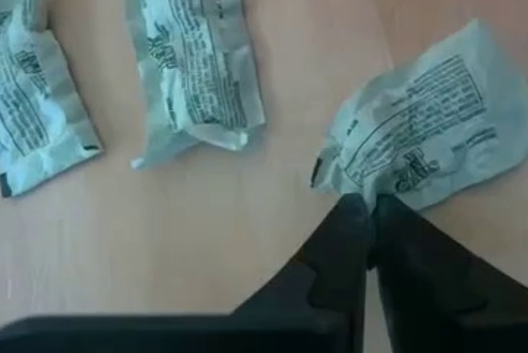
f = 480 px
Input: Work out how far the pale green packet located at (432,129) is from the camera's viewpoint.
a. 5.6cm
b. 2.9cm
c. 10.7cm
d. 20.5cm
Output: c.
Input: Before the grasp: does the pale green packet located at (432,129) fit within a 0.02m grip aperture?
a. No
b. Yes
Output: a.
